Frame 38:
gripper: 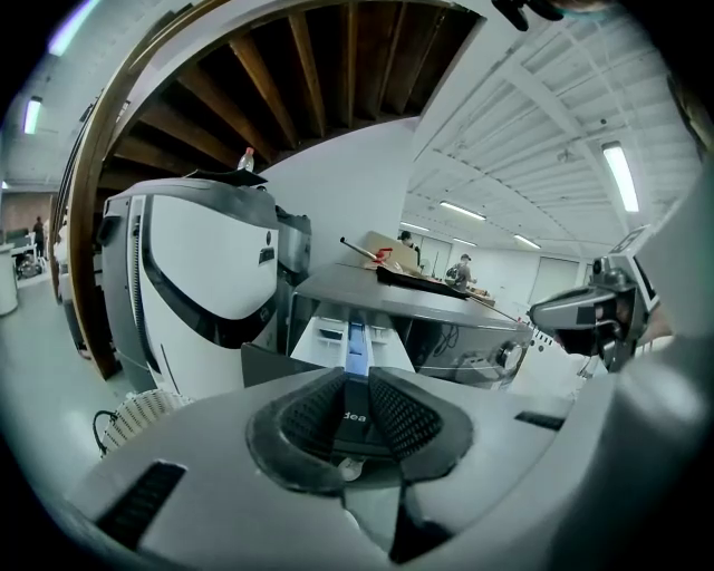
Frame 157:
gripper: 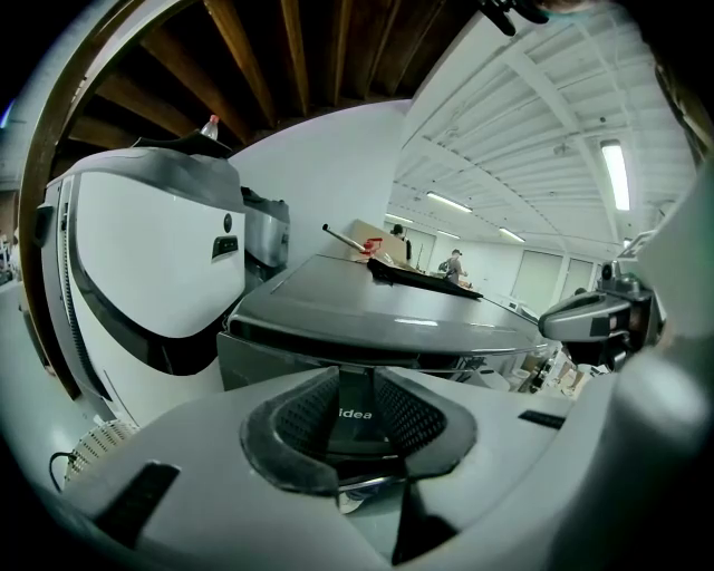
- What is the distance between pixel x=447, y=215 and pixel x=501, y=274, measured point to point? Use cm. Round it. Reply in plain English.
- It's about 262 centimeters.
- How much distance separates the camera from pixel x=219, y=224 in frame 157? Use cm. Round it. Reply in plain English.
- Estimated at 34 centimeters.
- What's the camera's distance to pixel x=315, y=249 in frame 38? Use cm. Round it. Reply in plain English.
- I'd say 161 centimeters.
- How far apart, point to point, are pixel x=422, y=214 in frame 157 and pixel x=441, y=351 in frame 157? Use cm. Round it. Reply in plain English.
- It's about 507 centimeters.
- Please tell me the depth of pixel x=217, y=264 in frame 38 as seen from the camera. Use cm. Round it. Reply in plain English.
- 36 centimeters, roughly.
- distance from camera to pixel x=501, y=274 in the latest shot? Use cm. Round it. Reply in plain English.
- Depth: 439 centimeters.
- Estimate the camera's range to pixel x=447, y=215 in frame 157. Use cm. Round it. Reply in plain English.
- That's 423 centimeters.
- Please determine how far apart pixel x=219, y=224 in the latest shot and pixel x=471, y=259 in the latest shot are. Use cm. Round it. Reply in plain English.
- Around 638 centimeters.
